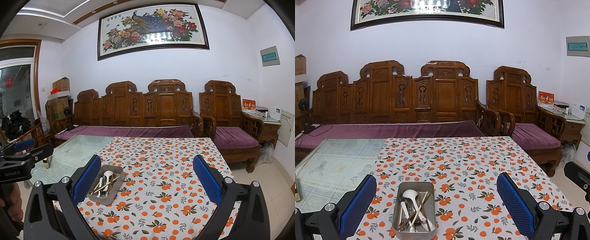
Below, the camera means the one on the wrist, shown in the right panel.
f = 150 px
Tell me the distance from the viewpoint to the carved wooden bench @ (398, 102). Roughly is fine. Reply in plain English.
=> The carved wooden bench @ (398, 102) lies at roughly 5 feet from the camera.
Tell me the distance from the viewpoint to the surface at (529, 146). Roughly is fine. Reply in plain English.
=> The surface at (529, 146) lies at roughly 4 feet from the camera.
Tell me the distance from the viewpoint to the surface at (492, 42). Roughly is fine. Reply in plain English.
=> The surface at (492, 42) lies at roughly 5 feet from the camera.
